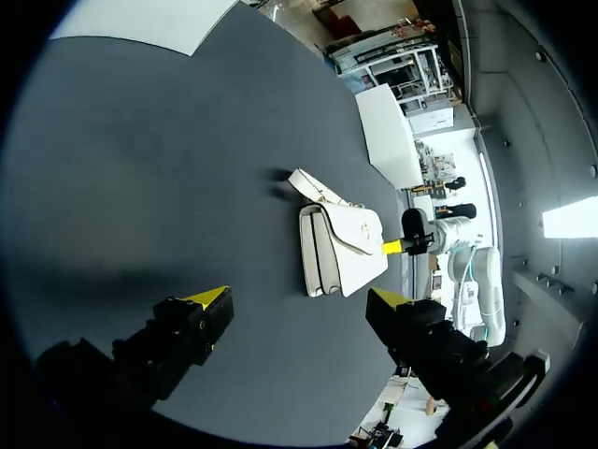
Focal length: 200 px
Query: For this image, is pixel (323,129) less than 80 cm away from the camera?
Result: yes
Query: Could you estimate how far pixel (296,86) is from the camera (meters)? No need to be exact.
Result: 0.35
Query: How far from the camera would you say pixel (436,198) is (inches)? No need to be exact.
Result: 183
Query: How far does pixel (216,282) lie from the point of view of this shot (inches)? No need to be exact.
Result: 7
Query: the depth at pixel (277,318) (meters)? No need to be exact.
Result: 0.24
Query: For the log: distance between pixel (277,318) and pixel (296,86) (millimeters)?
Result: 429
